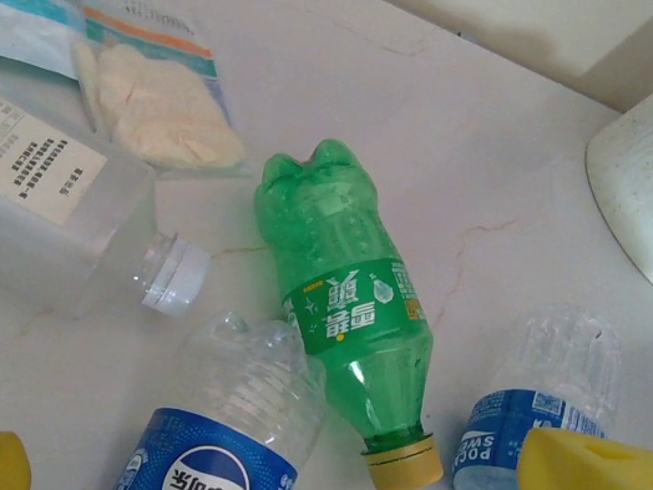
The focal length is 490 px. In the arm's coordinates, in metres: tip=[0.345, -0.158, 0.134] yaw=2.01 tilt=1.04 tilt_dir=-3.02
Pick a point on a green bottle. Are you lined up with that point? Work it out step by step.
Green bottle: at (353, 304)
Spot straight below the gripper: (169, 487)
Error right in the picture ~ 0.069 m
Error up in the picture ~ 0.072 m
Picture right, in the arm's axes = (cos(yaw), sin(yaw)) = (cos(2.01), sin(2.01)) = (-0.425, 0.905)
Picture up, in the arm's axes = (-sin(yaw), cos(yaw)) = (-0.905, -0.425)
Move = error right * picture right + error up * picture up = 0.069 * (-0.425, 0.905) + 0.072 * (-0.905, -0.425) = (-0.094, 0.032) m
Target = tip + move = (0.345, -0.158) + (-0.094, 0.032) = (0.251, -0.126) m
Length of the move = sqrt((-0.094)**2 + 0.032**2) = 0.099 m
Lined up (within 0.02 m)? 0.099 >= 0.02, so no
